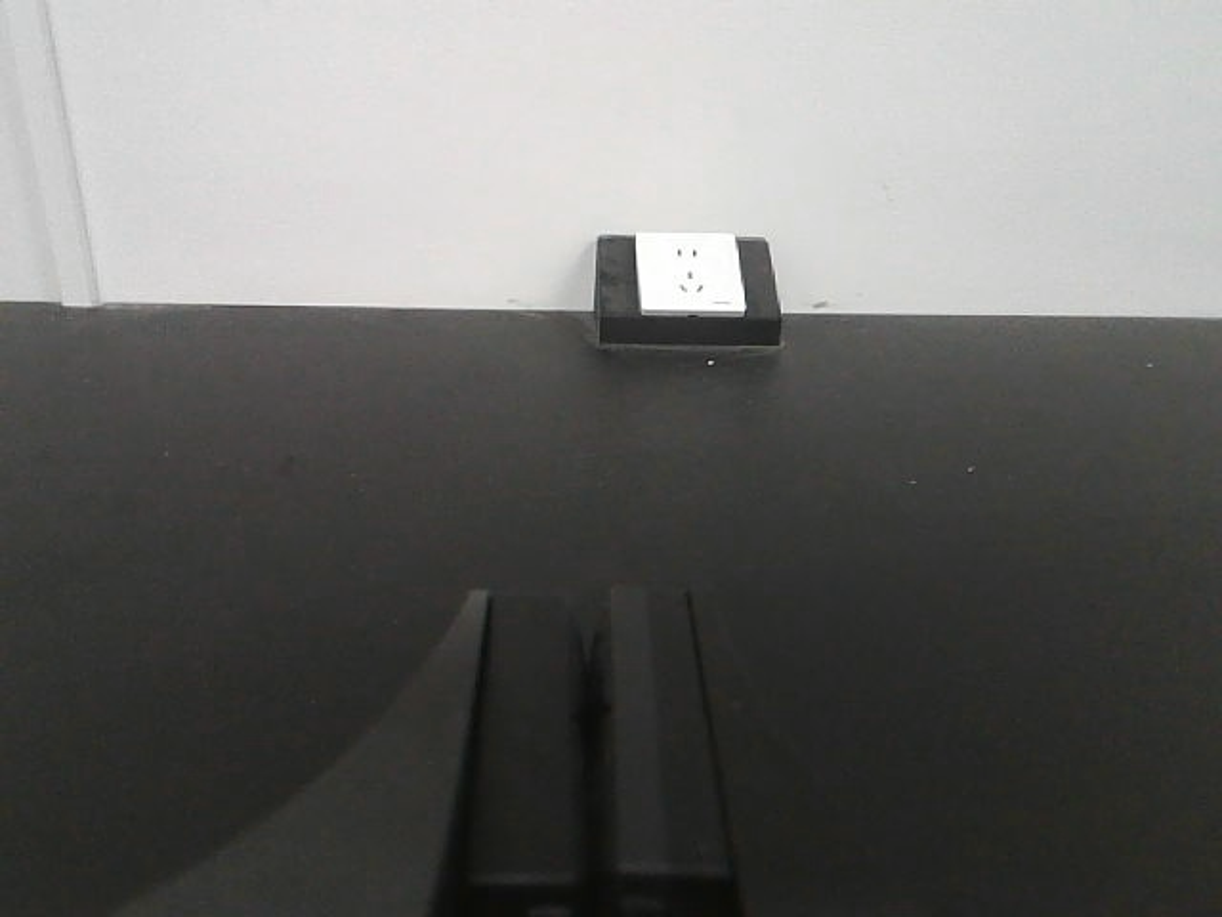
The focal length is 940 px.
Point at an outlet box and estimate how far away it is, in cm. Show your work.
Location: (690, 272)
Edge pixels: (638, 274), (739, 274)
Span in the image = 739 - 638 = 101 px
Physical span ~ 8.3 cm
Distance = focal length * physical span / span in the image = 940 * 8.3 / 101 = 77.2 cm
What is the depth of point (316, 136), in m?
0.755
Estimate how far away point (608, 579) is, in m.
0.445
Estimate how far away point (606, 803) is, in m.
0.083
